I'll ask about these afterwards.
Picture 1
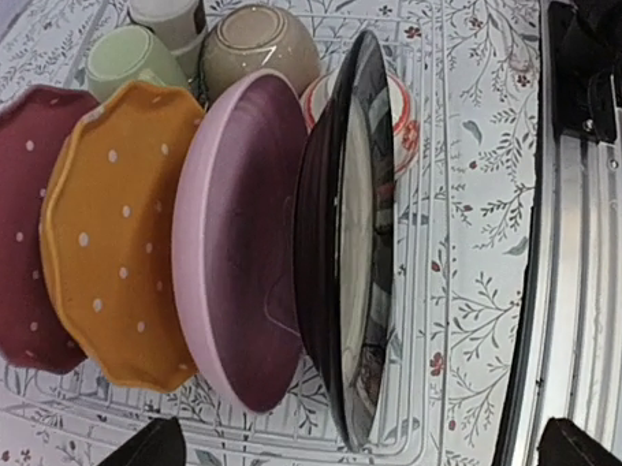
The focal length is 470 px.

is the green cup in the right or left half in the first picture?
left
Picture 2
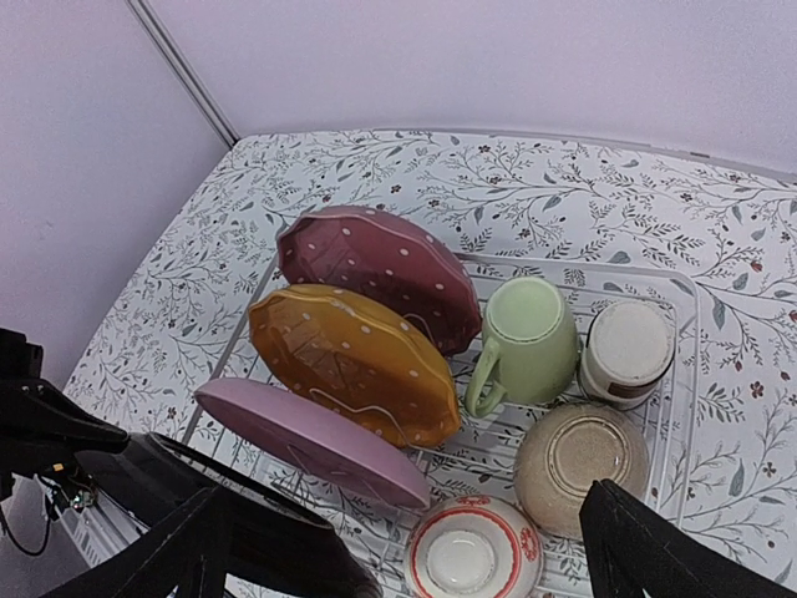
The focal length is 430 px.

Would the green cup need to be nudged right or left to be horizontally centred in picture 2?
left
